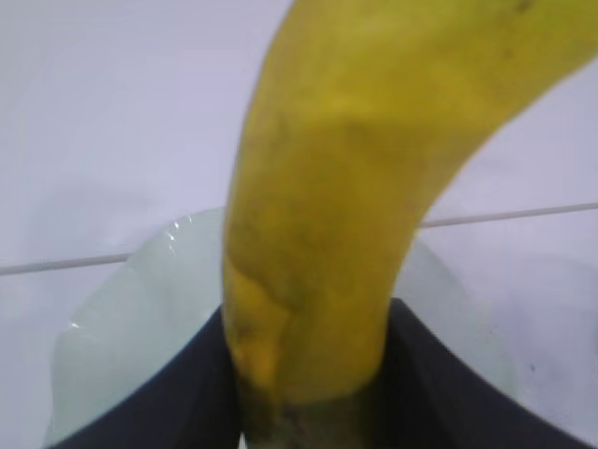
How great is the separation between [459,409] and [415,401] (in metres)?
0.014

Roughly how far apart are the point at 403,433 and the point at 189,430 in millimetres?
47

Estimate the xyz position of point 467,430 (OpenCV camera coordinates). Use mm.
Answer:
(23, 28, 68)

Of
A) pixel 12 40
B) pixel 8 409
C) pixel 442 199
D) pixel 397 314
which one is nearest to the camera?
pixel 397 314

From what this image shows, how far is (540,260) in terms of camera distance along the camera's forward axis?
35.4 cm

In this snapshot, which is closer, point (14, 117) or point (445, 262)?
point (445, 262)

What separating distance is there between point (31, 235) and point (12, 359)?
84 millimetres

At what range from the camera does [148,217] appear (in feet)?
1.114

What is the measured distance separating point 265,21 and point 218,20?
0.049 metres

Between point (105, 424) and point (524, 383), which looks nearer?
point (105, 424)

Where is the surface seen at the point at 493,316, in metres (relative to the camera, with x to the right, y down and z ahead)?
(0.129, 0.060, 0.322)

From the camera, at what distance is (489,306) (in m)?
0.326

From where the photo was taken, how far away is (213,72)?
0.442 metres

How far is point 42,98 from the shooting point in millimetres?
398

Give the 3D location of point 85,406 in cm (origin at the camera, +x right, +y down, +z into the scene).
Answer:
(-10.0, 8.5, 23.4)

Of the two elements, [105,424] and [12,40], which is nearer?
[105,424]

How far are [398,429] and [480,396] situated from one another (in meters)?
0.028

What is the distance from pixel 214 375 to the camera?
0.085m

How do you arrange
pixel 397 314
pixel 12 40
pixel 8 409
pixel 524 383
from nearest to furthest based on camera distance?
pixel 397 314, pixel 8 409, pixel 524 383, pixel 12 40

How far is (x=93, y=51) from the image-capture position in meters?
0.441

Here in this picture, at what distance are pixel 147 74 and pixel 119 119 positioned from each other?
6.2 centimetres

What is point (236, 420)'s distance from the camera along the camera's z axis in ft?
0.337

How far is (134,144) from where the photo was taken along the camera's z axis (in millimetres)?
378
